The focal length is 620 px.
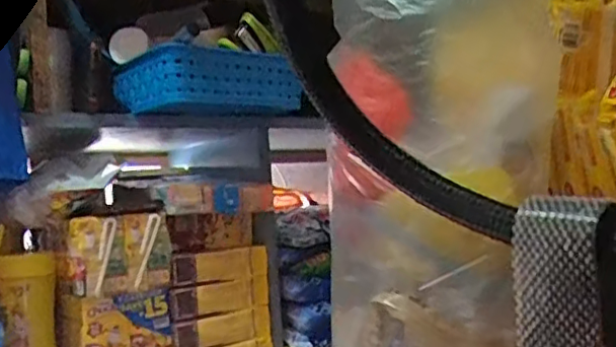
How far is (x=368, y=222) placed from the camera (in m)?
0.580

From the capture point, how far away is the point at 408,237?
0.558 metres

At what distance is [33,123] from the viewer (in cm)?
67.7

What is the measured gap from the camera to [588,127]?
61.9 centimetres

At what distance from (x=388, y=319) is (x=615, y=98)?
0.301 meters

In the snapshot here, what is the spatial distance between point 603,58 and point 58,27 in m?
0.606

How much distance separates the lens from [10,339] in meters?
0.687

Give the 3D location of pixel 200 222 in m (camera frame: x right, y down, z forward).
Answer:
(-0.142, 0.064, 0.812)

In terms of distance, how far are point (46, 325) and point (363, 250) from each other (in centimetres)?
38.6

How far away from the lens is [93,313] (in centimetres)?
67.6

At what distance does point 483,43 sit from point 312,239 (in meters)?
0.355

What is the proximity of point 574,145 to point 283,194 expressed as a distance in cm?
65.9

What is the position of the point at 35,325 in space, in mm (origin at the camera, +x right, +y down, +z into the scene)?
(-308, 171, 700)

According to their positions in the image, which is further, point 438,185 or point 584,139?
point 584,139

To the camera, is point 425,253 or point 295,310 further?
point 295,310

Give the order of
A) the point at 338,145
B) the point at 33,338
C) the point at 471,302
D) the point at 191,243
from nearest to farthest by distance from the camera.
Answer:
the point at 471,302 → the point at 338,145 → the point at 33,338 → the point at 191,243

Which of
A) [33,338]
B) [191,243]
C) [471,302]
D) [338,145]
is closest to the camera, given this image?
[471,302]

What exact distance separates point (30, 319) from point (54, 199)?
0.137 metres

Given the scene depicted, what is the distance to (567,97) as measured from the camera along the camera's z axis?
0.635 metres

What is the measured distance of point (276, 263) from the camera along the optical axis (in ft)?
2.741

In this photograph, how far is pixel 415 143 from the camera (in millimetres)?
552

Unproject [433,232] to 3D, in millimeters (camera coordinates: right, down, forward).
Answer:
(112, 53, 552)
